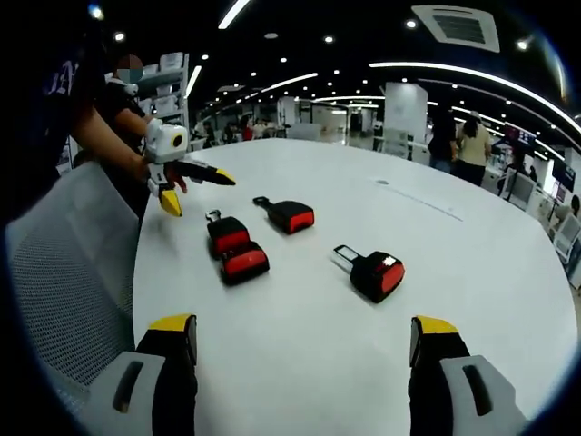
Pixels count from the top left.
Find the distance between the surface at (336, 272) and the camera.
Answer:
Looks like 22.5 centimetres.
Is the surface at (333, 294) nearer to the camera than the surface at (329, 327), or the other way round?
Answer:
The surface at (329, 327) is the nearer one.
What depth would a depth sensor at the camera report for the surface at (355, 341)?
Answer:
Estimated at 14.7 centimetres.
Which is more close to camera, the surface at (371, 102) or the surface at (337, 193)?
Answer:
The surface at (337, 193) is the nearer one.
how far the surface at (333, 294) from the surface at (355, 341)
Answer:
It's about 6.0 centimetres.
